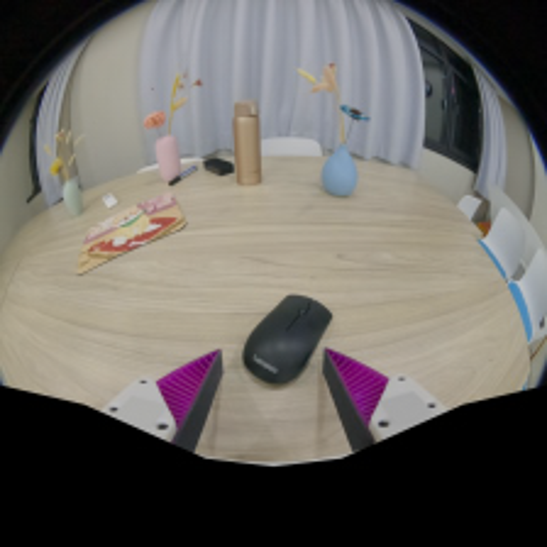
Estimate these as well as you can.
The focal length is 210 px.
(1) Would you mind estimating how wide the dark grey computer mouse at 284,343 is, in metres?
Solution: 0.055 metres
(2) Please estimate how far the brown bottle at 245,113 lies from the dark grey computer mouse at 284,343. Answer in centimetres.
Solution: 45.7 centimetres
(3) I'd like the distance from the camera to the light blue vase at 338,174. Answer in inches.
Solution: 16.4 inches
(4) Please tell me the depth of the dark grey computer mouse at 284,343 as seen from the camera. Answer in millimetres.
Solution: 184 millimetres
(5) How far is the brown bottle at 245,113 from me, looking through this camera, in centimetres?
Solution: 36.9 centimetres
